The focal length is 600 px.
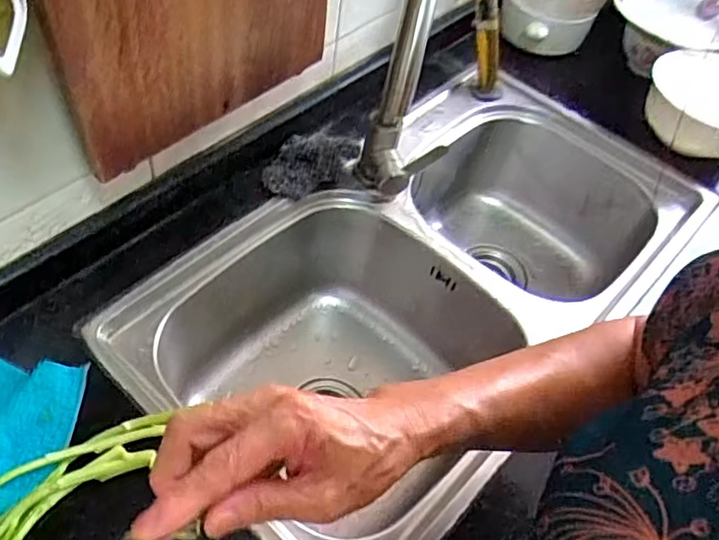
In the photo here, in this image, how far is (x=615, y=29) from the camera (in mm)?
1037

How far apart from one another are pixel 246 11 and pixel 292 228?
28.9 centimetres

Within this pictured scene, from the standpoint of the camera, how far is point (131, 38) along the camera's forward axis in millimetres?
499

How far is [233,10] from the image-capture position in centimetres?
58.7

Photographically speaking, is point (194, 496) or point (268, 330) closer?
point (194, 496)

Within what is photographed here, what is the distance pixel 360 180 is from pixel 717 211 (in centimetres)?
50.3

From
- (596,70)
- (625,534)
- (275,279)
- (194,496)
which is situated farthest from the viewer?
(596,70)

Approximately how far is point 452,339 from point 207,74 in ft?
1.582

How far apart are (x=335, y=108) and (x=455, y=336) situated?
1.202 feet

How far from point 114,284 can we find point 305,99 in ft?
1.203

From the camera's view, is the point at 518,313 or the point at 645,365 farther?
the point at 518,313

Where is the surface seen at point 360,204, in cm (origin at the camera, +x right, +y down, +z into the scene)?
(-0.1, -8.9, 83.9)

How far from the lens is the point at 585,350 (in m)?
0.417

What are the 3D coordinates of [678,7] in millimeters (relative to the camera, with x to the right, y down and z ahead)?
(517, -426, 1068)

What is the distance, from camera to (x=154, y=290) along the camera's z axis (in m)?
0.677

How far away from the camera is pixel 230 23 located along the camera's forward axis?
59.0cm

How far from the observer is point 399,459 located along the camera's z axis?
0.316m

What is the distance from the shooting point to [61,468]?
51.3 cm

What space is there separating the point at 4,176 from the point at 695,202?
2.899 feet

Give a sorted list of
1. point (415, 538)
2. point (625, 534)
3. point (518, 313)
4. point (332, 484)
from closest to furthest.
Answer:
point (625, 534)
point (332, 484)
point (415, 538)
point (518, 313)

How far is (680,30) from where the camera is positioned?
1.045m

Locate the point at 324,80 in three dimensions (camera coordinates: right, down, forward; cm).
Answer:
(-5.2, -26.4, 86.2)

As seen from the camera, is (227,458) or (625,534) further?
(227,458)
